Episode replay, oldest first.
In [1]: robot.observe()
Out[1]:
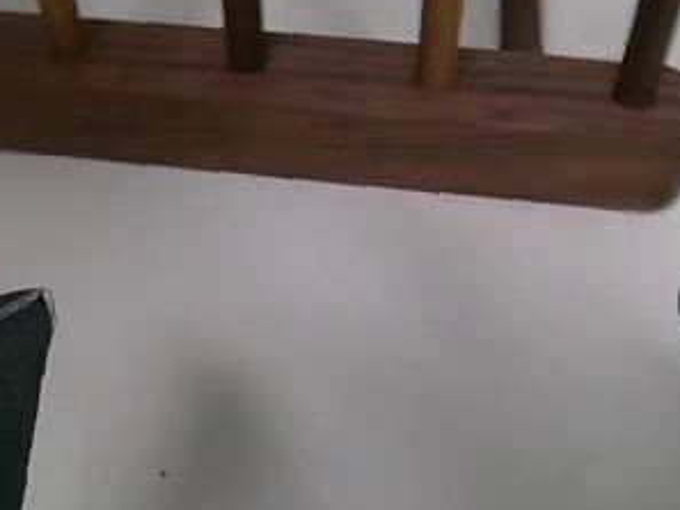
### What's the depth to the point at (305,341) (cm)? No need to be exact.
around 16 centimetres

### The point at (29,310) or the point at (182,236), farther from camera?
the point at (182,236)

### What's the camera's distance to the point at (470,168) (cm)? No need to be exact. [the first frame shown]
around 18 centimetres

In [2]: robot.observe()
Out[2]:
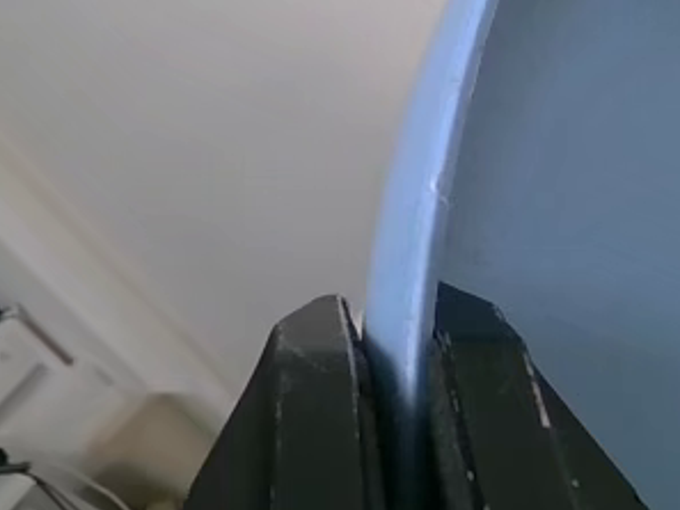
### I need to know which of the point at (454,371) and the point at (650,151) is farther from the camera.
the point at (650,151)

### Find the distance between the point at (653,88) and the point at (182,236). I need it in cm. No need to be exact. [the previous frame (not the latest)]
around 10 centimetres

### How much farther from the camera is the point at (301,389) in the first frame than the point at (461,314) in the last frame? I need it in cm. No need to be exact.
7 centimetres

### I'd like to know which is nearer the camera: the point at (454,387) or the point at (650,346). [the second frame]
the point at (454,387)

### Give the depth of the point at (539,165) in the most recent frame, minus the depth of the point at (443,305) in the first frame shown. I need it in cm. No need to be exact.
-4 centimetres

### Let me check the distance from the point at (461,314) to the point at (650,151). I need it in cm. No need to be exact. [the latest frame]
around 7 centimetres

